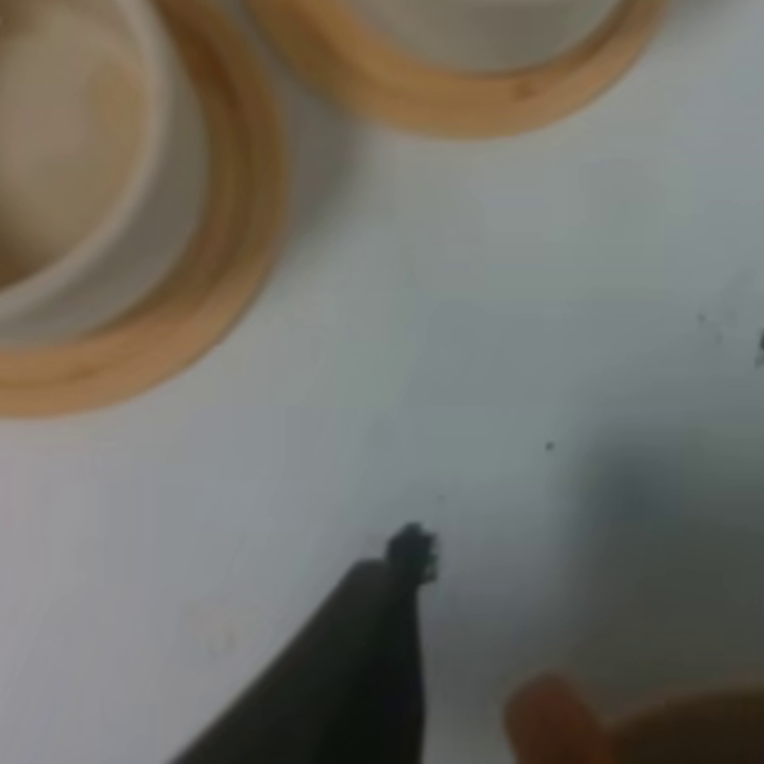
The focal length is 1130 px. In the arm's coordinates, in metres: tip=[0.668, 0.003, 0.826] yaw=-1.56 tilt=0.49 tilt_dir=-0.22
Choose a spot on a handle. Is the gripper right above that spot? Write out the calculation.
Handle: pixel (555, 729)
Where the gripper would land: (500, 533)
Gap right in the image ≈ 0.010 m
Gap up in the image ≈ -0.031 m
Image right, in the arm's axes = (cos(yaw), sin(yaw)) = (cos(-1.56), sin(-1.56)) = (0.011, -1.000)
Image up, in the arm's axes = (-sin(yaw), cos(yaw)) = (1.000, 0.011)
Move = gap right * image right + gap up * image up = 0.010 * (0.011, -1.000) + (-0.031) * (1.000, 0.011) = (-0.031, -0.010) m
New position = tip + move = (0.668, 0.003) + (-0.031, -0.010) = (0.637, -0.007) m
Length of the move = sqrt((-0.031)^2 + (-0.010)^2) = 0.033 m
Lined up (within 0.02 m)? 0.033 >= 0.02, so no
